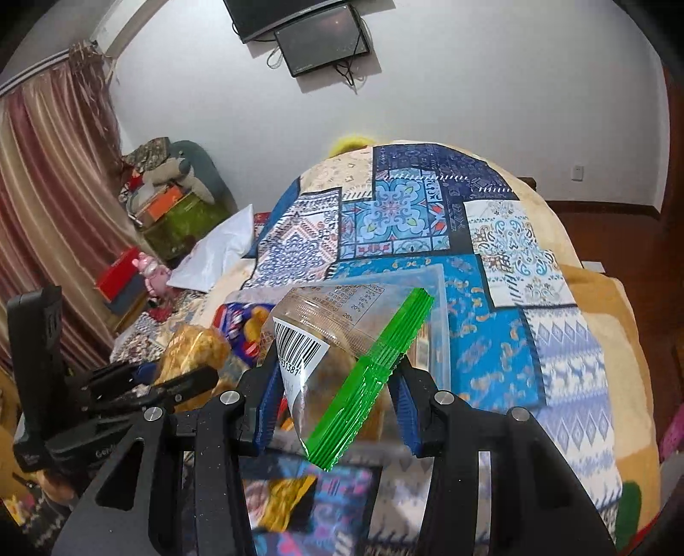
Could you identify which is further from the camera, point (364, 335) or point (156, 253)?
point (156, 253)

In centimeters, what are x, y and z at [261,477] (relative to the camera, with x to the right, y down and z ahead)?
(-7.2, 19.0, 20.2)

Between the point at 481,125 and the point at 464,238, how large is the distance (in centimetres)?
105.1

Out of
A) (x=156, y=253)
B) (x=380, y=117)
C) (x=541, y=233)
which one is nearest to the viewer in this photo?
(x=541, y=233)

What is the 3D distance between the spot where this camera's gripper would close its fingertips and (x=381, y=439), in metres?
0.072

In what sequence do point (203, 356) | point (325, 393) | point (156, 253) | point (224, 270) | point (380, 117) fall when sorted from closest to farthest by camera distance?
point (325, 393) → point (203, 356) → point (224, 270) → point (380, 117) → point (156, 253)

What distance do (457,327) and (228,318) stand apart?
0.794 ft

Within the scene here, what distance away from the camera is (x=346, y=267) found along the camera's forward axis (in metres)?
0.409

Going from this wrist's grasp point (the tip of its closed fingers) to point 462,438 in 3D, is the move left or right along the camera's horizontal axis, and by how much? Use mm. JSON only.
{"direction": "right", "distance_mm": 33}

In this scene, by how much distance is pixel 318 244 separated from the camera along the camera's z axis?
498 millimetres

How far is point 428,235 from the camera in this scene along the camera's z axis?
424mm

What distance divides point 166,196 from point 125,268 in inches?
24.73

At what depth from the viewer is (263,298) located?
0.295 metres

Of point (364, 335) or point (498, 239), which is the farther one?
point (498, 239)

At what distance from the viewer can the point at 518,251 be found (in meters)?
0.301

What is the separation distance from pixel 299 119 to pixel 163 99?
1052mm

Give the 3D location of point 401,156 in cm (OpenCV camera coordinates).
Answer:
(14.7, -28.0, 52.2)

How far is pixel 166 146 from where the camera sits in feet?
4.570

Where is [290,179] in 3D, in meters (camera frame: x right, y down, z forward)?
(-0.265, -0.633, 1.507)

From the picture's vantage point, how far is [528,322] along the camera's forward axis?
0.220 m

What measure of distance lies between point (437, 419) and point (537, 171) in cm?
157.9

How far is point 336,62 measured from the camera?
900 millimetres

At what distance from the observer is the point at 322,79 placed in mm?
1025

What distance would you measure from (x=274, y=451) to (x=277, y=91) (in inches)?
59.04

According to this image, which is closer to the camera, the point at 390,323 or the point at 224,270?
the point at 390,323

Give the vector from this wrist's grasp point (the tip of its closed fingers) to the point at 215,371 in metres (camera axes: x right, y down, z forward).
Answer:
(-0.088, 0.027, 0.042)

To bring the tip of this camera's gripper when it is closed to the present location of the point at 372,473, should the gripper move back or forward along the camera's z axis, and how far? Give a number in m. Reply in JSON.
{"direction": "forward", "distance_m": 0.051}
